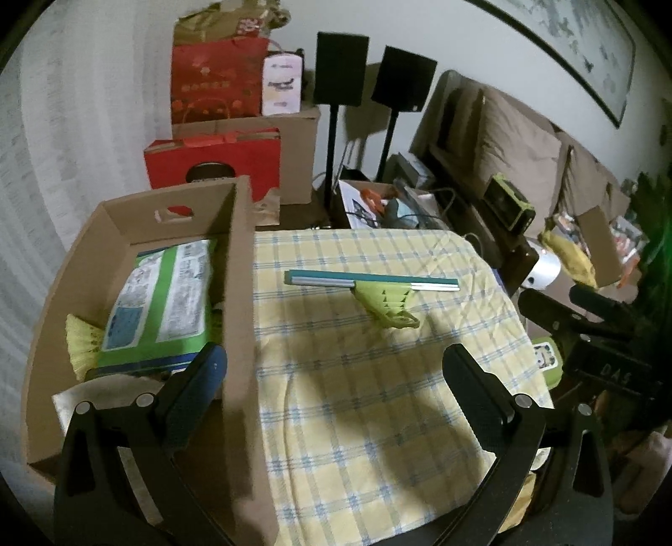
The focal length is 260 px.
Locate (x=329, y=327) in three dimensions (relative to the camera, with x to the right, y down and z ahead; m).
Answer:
(-0.004, 0.053, 0.268)

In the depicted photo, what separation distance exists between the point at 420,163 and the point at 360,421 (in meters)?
1.011

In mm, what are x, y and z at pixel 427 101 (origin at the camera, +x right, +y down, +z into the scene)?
(395, -738, 849)

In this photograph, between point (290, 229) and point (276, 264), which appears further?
point (290, 229)

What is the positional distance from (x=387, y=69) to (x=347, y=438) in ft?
3.144

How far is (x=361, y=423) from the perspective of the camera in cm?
20.4

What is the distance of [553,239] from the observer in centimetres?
78.8

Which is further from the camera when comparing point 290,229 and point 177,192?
point 290,229

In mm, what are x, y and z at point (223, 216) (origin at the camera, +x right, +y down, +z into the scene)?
(-145, -79, 310)

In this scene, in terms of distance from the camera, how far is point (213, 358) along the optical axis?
0.092m

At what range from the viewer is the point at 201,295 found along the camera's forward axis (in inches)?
9.08

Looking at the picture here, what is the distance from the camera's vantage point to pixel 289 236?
358 millimetres

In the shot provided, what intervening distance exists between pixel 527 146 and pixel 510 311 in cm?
88.0

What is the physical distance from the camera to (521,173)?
0.760 m

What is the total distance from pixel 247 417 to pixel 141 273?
0.791 ft

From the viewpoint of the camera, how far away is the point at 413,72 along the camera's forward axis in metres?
0.606

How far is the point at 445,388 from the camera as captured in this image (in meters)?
0.226

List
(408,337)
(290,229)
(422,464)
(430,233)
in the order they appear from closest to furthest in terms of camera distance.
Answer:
(422,464) < (408,337) < (430,233) < (290,229)

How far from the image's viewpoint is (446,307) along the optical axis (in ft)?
0.962

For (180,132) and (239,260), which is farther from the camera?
(180,132)

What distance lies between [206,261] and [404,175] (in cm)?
90.6

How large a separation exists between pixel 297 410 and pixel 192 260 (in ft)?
0.675

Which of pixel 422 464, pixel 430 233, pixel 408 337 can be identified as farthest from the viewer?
pixel 430 233
